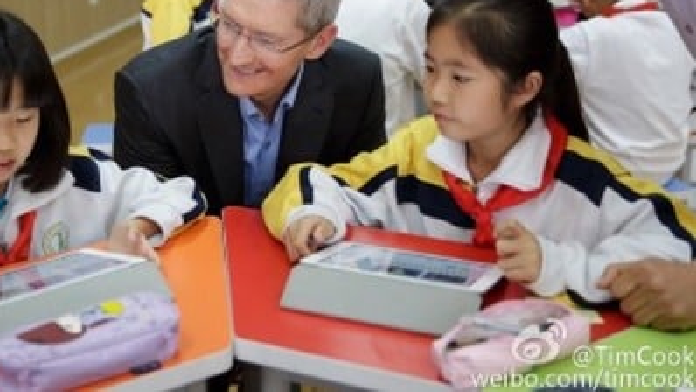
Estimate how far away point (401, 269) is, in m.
1.456
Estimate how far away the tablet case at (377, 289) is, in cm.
135.0
